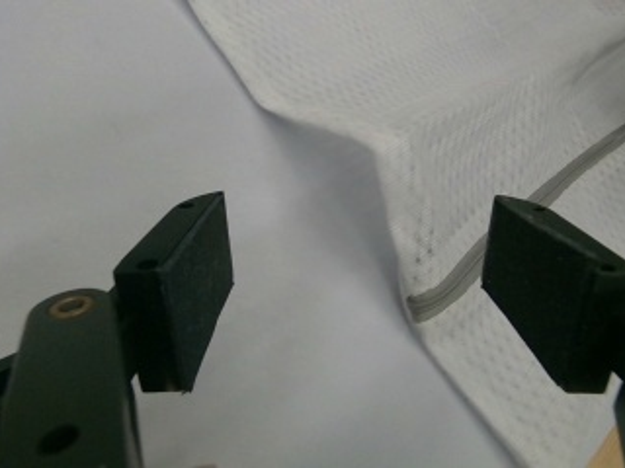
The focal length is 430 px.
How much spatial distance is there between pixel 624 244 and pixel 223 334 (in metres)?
0.225

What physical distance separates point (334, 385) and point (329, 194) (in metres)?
0.082

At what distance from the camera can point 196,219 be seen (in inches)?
3.61

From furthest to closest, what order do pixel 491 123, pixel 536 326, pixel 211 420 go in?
1. pixel 491 123
2. pixel 211 420
3. pixel 536 326

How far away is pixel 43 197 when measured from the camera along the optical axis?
5.92 inches

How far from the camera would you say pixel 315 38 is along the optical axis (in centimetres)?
22.9

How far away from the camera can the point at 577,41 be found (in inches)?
12.17

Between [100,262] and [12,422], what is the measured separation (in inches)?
4.04

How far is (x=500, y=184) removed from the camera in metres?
0.222

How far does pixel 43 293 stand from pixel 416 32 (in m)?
0.242

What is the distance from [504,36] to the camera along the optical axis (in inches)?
11.38

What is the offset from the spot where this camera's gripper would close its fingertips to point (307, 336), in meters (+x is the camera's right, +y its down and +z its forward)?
(-0.011, 0.043, 0.051)

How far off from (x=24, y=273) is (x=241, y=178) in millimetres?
83

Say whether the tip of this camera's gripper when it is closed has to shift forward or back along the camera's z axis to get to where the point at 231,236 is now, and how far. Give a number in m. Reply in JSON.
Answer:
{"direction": "forward", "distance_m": 0.060}

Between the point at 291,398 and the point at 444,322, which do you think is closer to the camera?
the point at 291,398

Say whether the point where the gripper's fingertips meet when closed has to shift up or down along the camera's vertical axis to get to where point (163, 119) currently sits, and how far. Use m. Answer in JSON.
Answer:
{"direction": "up", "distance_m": 0.043}

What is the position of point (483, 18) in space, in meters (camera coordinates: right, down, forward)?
(0.120, -0.151, 0.290)

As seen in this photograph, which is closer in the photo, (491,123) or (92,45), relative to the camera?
(92,45)

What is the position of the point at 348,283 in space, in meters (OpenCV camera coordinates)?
(0.015, 0.020, 0.173)

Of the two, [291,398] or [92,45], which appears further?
[92,45]

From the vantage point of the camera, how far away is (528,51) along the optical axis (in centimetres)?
28.9

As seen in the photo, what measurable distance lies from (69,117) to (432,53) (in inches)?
7.89

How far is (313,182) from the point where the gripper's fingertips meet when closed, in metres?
0.086

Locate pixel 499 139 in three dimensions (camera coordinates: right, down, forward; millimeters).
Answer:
(105, -53, 235)

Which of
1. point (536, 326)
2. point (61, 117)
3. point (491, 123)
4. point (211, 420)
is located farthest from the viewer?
point (491, 123)

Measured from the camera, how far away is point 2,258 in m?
0.138

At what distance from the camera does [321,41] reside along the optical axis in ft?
0.753
